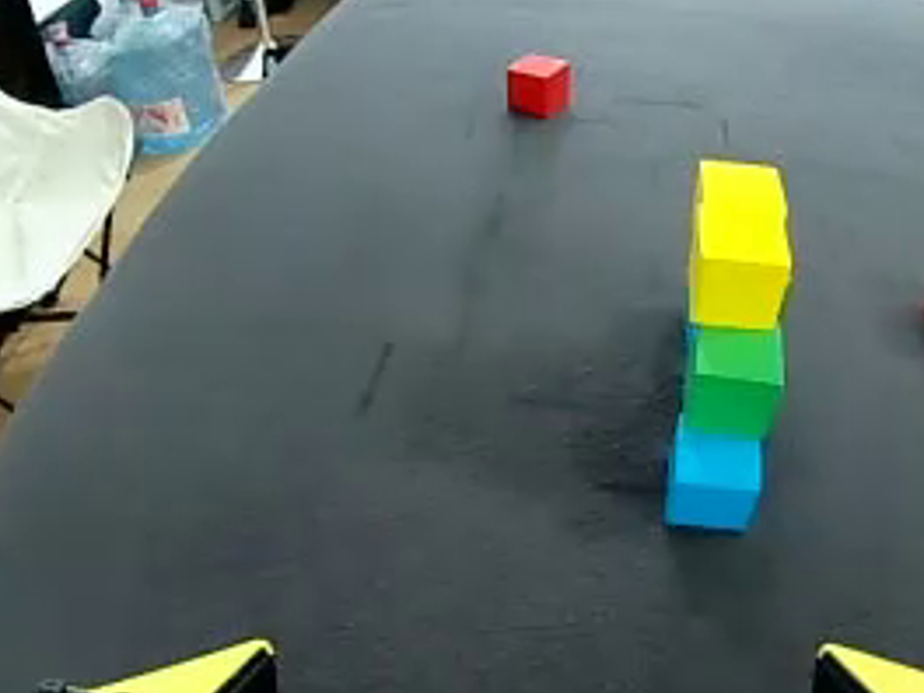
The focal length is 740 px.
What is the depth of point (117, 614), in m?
0.241
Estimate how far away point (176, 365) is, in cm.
32.3
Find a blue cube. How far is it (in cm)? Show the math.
Location: (712, 467)
Edges: (669, 474), (759, 485)
Span in the image = √((759 - 669)² + (485 - 474)²) = 91 px
Real span ≈ 3.2 cm
Distance from the camera = focal length · real span / span in the image = 740 · 3.2 / 91 = 26.0 cm
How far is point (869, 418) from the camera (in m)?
0.298
